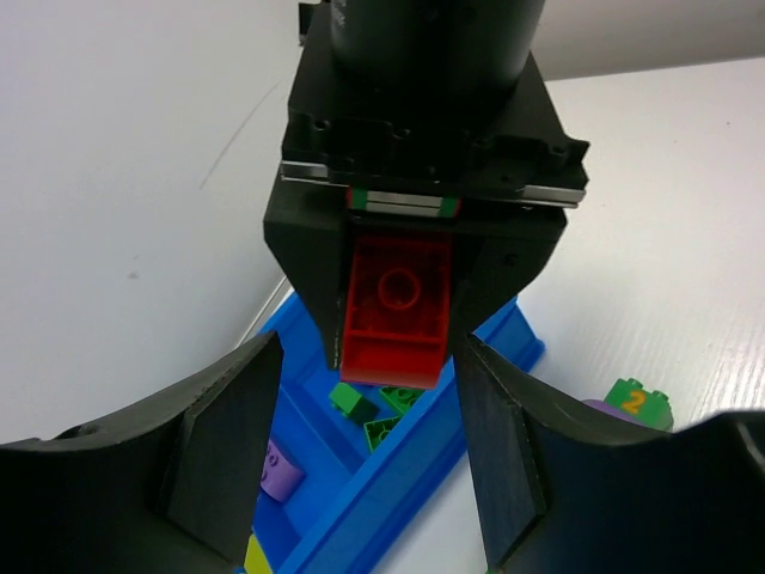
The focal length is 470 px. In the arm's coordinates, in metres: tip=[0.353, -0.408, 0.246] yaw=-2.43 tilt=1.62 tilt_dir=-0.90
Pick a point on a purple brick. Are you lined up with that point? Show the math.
Purple brick: at (280, 478)
Where the gripper would land if lowered vertically: (373, 352)
Error right in the image: about -0.224 m
Error up in the image: about 0.073 m (as if seen from straight overhead; perspective puts the point's pixel below the landing spot)
Image right, in the arm's axes = (cos(yaw), sin(yaw)) = (cos(-2.43), sin(-2.43)) = (-0.757, -0.653)
Image up, in the arm's axes = (-sin(yaw), cos(yaw)) = (0.653, -0.757)
Move = error right * image right + error up * image up = -0.224 * (-0.757, -0.653) + 0.073 * (0.653, -0.757) = (0.217, 0.091) m
New position = tip + move = (0.353, -0.408) + (0.217, 0.091) = (0.570, -0.317) m
Distance to move = sqrt(0.217^2 + 0.091^2) = 0.235 m
Lined up (within 0.02 m)? 0.235 >= 0.02, so no
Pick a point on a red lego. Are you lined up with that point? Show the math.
Red lego: at (397, 311)
Where the gripper would land if lowered vertically: (373, 352)
Error right in the image: about 0.011 m
Error up in the image: about 0.009 m
Image right, in the arm's axes = (cos(yaw), sin(yaw)) = (cos(-2.43), sin(-2.43)) = (-0.757, -0.653)
Image up, in the arm's axes = (-sin(yaw), cos(yaw)) = (0.653, -0.757)
Move = error right * image right + error up * image up = 0.011 * (-0.757, -0.653) + 0.009 * (0.653, -0.757) = (-0.002, -0.014) m
New position = tip + move = (0.353, -0.408) + (-0.002, -0.014) = (0.351, -0.422) m
Distance to move = sqrt((-0.002)^2 + (-0.014)^2) = 0.014 m
Lined up (within 0.02 m)? 0.014 < 0.02, so yes
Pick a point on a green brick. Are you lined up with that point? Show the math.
Green brick: at (649, 407)
Where the gripper would land if lowered vertically: (373, 352)
Error right in the image: about 0.073 m
Error up in the image: about 0.049 m (as if seen from straight overhead; perspective puts the point's pixel below the landing spot)
Image right, in the arm's axes = (cos(yaw), sin(yaw)) = (cos(-2.43), sin(-2.43)) = (-0.757, -0.653)
Image up, in the arm's axes = (-sin(yaw), cos(yaw)) = (0.653, -0.757)
Move = error right * image right + error up * image up = 0.073 * (-0.757, -0.653) + 0.049 * (0.653, -0.757) = (-0.023, -0.085) m
New position = tip + move = (0.353, -0.408) + (-0.023, -0.085) = (0.330, -0.493) m
Distance to move = sqrt((-0.023)^2 + (-0.085)^2) = 0.088 m
Lined up (within 0.02 m)? 0.088 >= 0.02, so no
